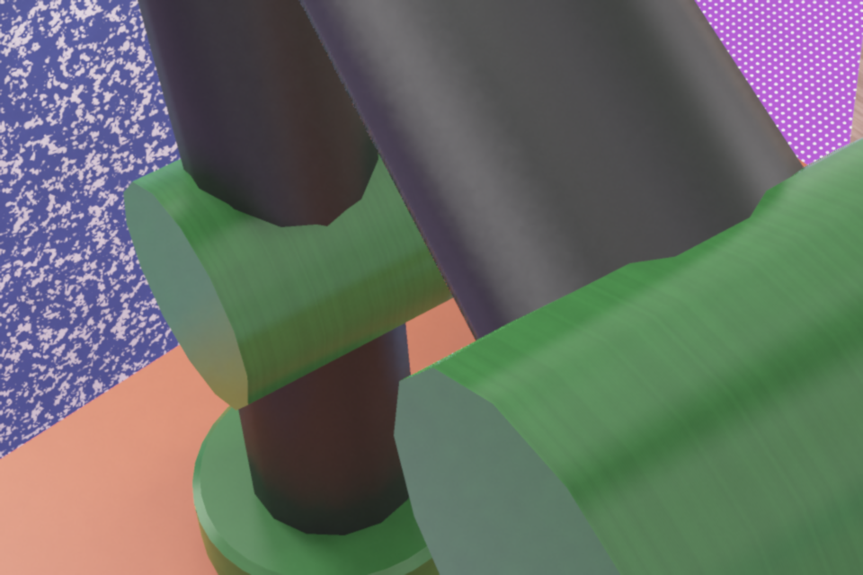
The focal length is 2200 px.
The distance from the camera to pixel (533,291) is 43.2 centimeters.
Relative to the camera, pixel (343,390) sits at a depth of 91.1 centimeters.
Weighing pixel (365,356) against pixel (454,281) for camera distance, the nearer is pixel (454,281).
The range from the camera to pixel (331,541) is 98.1 centimeters.
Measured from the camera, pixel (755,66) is 228.1 centimeters away.
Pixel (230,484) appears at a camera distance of 100.5 centimeters.
